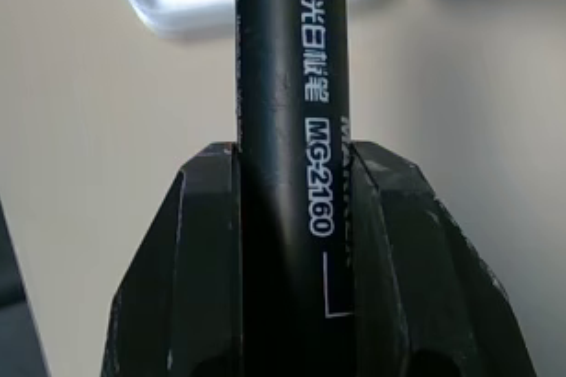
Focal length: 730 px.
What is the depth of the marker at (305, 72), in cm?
11.4
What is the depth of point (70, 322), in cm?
23.7
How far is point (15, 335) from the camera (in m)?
1.060
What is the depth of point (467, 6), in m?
0.231
